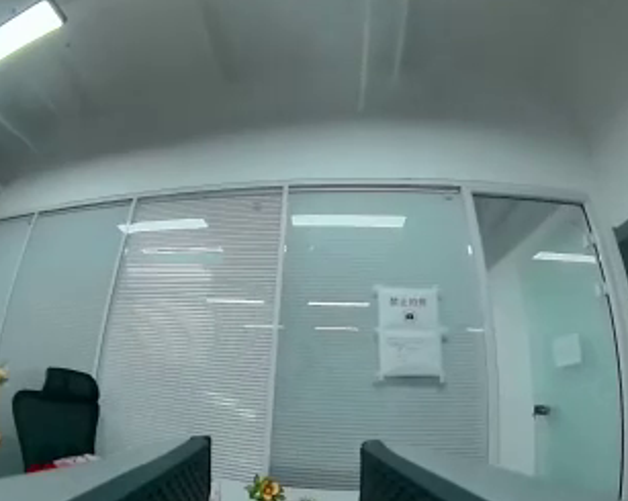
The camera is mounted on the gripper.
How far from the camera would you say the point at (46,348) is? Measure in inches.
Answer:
About 60.3 inches.
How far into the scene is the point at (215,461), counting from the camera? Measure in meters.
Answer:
I'd estimate 1.236 meters.
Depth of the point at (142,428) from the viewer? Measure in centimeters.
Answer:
Somewhere near 131.3 centimeters.
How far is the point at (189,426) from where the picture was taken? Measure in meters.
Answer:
Around 1.316 meters.
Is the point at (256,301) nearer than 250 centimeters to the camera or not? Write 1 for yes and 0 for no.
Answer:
1
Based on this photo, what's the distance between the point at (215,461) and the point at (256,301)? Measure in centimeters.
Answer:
Looks like 83.9 centimeters.
